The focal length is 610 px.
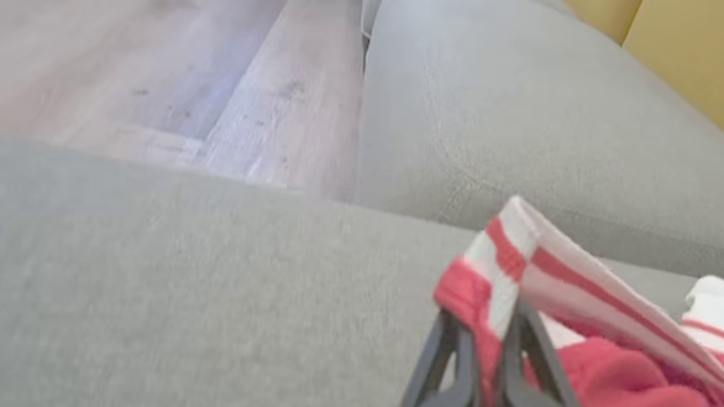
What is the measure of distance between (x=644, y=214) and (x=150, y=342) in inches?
18.21

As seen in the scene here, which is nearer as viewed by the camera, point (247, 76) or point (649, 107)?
point (649, 107)

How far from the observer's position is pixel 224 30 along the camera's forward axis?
5.691ft

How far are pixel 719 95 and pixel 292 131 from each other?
0.837m

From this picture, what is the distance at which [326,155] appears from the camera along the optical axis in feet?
4.119

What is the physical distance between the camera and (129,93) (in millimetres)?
1266

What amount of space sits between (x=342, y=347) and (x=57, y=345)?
90 mm

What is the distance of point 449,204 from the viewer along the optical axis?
0.526 m

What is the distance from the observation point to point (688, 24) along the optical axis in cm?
119.6

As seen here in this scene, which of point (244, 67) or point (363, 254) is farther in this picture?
point (244, 67)

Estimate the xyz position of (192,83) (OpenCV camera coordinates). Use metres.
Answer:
(-0.345, -0.246, 1.382)

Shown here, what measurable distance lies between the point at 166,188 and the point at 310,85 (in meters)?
1.279

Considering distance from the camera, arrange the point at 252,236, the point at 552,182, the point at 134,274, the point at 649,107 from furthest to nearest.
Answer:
the point at 649,107, the point at 552,182, the point at 252,236, the point at 134,274

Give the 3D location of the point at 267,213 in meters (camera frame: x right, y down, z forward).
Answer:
(-0.045, 0.006, 0.314)

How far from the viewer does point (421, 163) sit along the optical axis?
1.880 feet

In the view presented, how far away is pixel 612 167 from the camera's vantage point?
0.570 m

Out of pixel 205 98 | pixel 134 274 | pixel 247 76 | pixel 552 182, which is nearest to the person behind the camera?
pixel 134 274

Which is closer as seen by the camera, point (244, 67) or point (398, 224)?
point (398, 224)

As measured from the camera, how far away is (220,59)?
1.554m

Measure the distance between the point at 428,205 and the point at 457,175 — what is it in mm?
38

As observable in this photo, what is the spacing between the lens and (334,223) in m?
0.321

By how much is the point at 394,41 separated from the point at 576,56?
0.287 metres

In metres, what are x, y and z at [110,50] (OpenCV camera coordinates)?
(-0.516, -0.317, 1.421)
